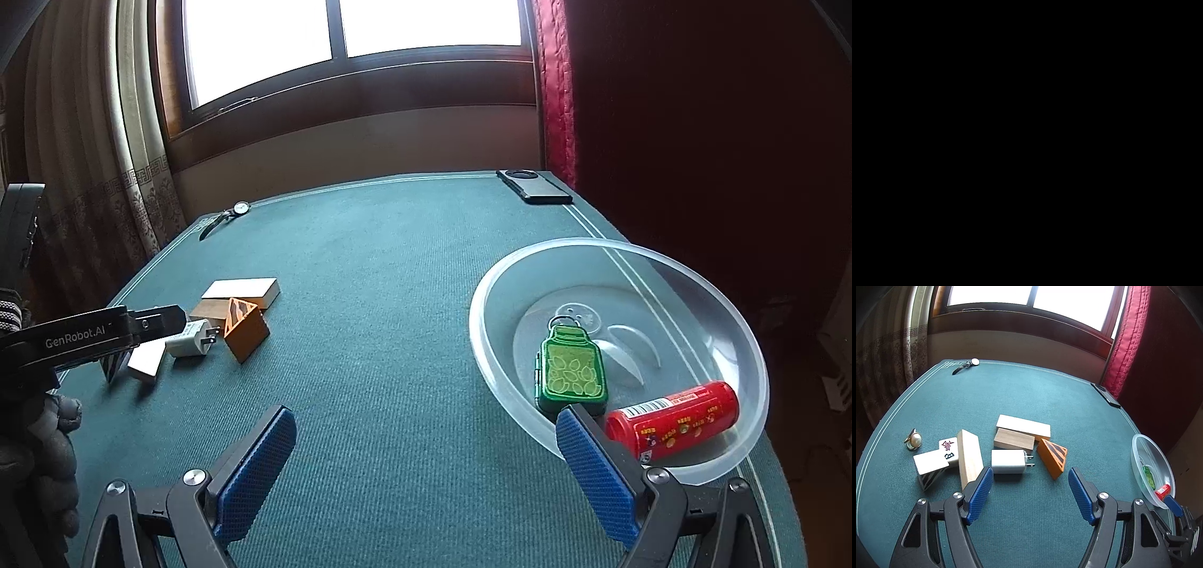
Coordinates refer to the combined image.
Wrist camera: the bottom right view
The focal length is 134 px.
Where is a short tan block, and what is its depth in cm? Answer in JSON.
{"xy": [1014, 439], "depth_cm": 20.1}
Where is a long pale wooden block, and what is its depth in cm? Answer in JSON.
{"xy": [969, 457], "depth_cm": 15.1}
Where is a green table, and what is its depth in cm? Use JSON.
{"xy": [1029, 390], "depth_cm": 34.1}
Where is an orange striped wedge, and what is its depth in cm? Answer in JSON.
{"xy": [1052, 457], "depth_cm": 17.7}
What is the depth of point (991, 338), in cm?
52.6
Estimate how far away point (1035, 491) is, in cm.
16.6
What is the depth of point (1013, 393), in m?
0.315
